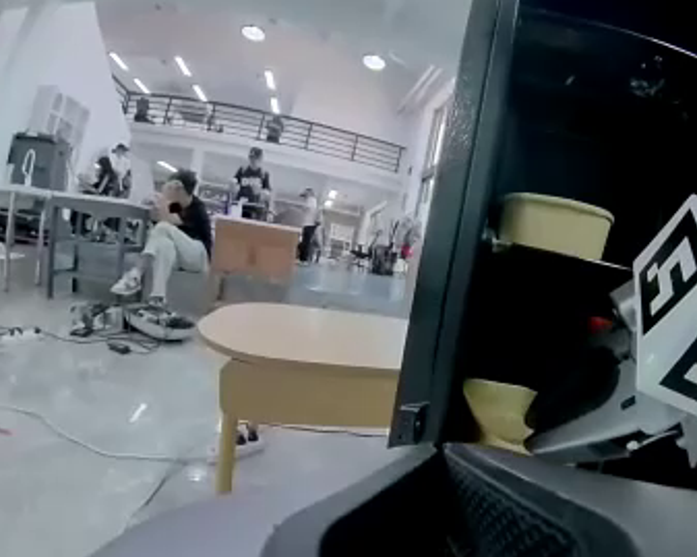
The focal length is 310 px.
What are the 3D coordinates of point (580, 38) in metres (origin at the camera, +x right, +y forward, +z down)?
(0.182, 0.183, -0.217)

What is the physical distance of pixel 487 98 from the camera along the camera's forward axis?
16.8 centimetres

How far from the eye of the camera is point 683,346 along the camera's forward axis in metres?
0.072

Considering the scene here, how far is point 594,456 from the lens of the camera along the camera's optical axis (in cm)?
14.0

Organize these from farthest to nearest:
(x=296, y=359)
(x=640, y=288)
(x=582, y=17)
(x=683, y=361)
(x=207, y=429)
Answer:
(x=207, y=429)
(x=296, y=359)
(x=582, y=17)
(x=640, y=288)
(x=683, y=361)

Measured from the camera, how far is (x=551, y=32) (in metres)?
0.193

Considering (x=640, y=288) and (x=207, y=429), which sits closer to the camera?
(x=640, y=288)

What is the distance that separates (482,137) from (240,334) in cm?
59.9

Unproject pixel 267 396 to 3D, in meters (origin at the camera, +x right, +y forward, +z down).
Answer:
(-0.151, 0.558, 0.208)

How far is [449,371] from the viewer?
0.177 meters

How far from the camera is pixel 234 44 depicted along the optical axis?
355.0 centimetres

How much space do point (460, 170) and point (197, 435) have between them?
1.148 m

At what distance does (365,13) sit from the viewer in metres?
2.408

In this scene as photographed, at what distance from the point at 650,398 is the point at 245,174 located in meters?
4.323

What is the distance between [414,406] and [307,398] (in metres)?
0.408

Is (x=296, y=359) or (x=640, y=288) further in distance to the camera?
(x=296, y=359)

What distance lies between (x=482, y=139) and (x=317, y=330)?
65.3 cm

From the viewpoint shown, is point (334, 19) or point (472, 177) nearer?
point (472, 177)

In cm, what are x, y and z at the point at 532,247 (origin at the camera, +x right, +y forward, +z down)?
(14.7, 22.3, -2.7)

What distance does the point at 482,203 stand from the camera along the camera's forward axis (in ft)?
0.559

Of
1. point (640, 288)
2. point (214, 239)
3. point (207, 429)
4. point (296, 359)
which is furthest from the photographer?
point (214, 239)

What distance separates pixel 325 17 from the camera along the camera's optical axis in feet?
7.999

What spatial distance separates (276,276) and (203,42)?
3476 mm
